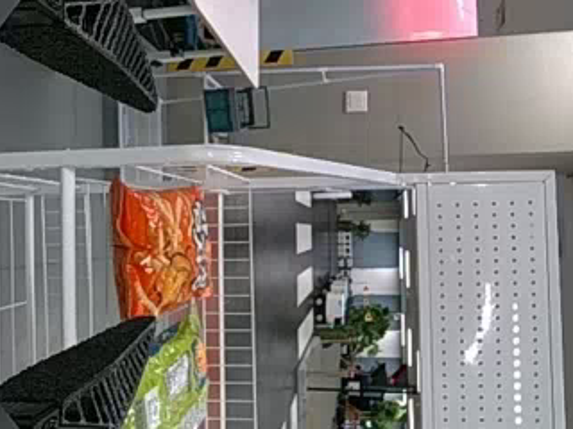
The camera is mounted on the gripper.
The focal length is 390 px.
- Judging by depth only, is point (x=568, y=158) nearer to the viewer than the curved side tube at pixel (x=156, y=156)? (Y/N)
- N.
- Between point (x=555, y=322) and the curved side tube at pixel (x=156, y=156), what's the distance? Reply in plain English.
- The direct distance between point (x=555, y=322) and the curved side tube at pixel (x=156, y=156) works out to 0.57 metres.
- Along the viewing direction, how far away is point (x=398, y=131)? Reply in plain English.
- The image puts point (x=398, y=131) at a depth of 2.18 metres.
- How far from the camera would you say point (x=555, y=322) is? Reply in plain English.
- The z-distance from the camera to point (x=555, y=322) is 0.53 metres.
